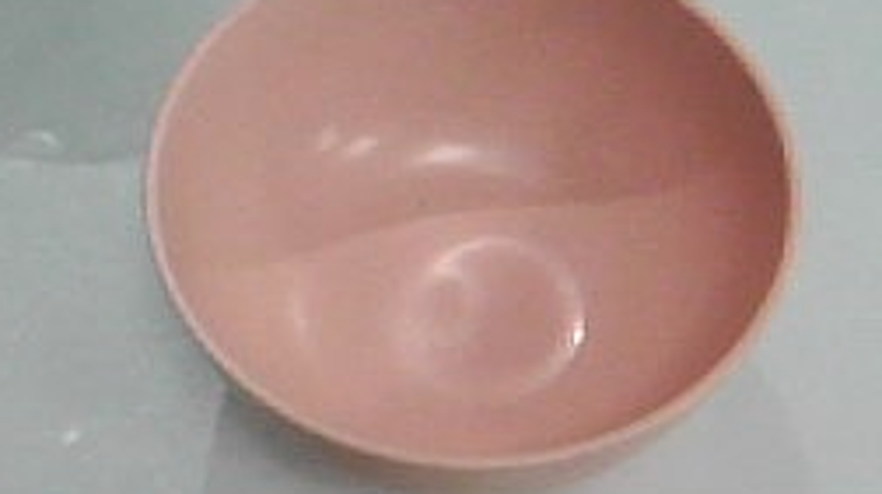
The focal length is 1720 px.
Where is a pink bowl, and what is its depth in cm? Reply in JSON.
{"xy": [477, 194], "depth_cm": 41.2}
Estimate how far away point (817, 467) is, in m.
0.39
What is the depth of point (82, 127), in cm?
43.3
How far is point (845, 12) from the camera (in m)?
0.45
